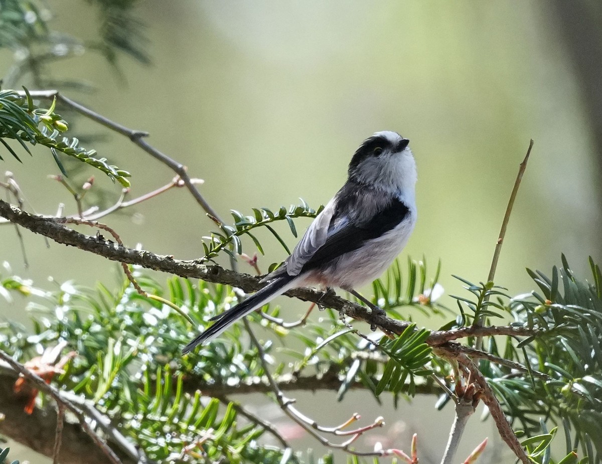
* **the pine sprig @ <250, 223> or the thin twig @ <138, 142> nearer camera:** the pine sprig
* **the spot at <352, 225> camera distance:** 41.4 centimeters
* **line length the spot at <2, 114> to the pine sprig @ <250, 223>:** 8.5 centimeters
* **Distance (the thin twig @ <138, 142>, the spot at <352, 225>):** 11.8 centimeters
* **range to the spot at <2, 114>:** 25.1 centimeters
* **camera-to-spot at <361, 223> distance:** 41.7 centimeters
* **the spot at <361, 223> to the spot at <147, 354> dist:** 12.7 centimeters
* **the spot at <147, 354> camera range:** 35.5 centimeters
